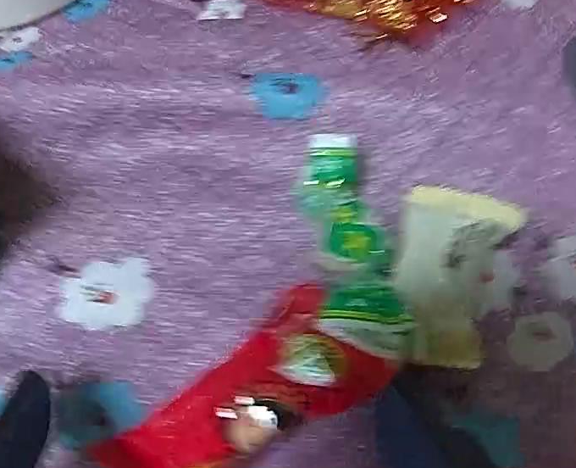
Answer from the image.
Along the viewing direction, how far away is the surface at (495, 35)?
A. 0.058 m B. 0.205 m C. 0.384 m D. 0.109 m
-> B. 0.205 m
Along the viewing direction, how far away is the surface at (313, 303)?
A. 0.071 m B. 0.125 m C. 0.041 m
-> B. 0.125 m
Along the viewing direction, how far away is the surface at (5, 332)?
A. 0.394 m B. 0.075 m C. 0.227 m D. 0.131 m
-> D. 0.131 m
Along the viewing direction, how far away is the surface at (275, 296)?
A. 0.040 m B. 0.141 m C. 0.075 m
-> B. 0.141 m
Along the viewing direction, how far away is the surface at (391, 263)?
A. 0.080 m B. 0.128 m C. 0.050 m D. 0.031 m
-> B. 0.128 m
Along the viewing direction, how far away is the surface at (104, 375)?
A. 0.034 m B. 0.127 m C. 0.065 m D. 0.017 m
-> B. 0.127 m
